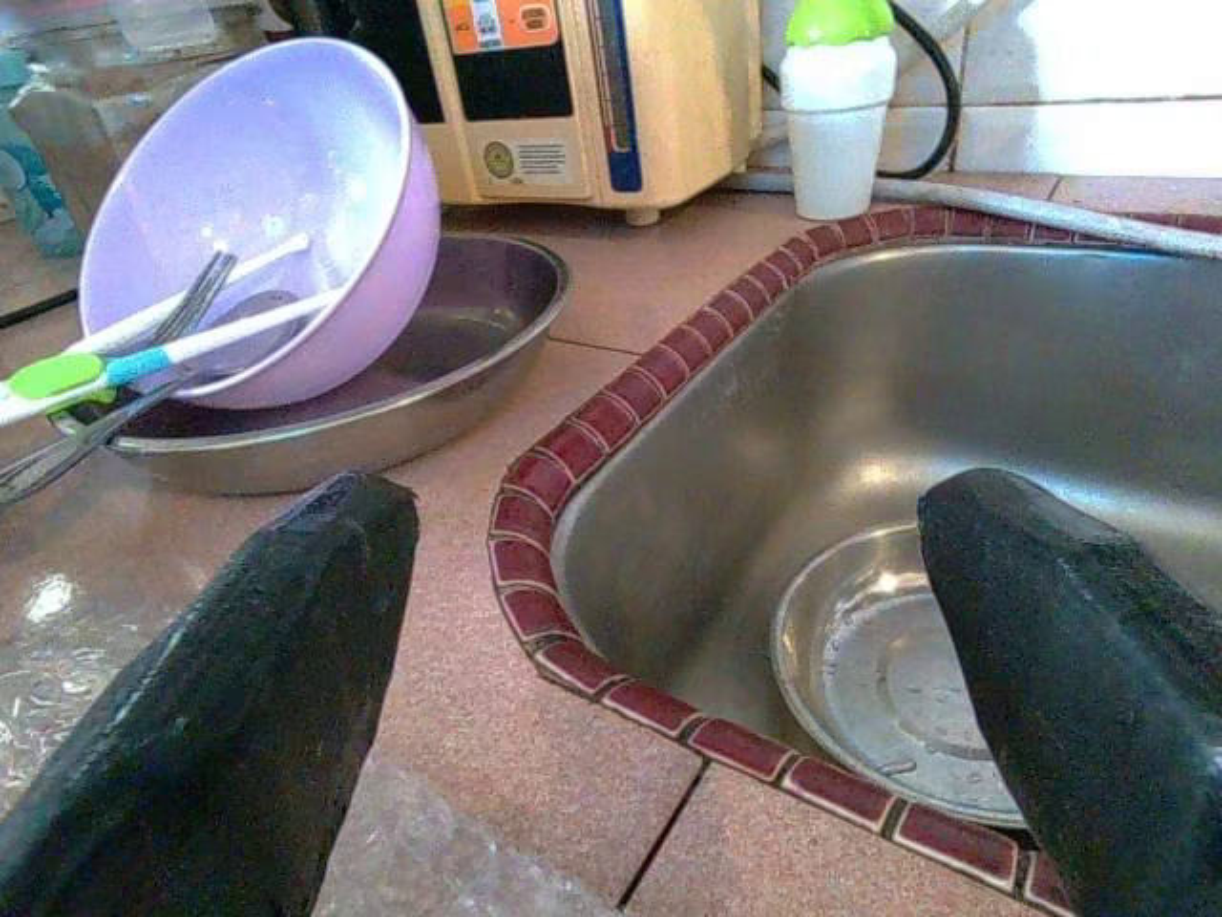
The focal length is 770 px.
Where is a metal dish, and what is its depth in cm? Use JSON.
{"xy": [472, 339], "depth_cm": 31.2}
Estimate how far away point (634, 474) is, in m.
0.268
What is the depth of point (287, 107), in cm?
30.5
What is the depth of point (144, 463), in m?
0.221
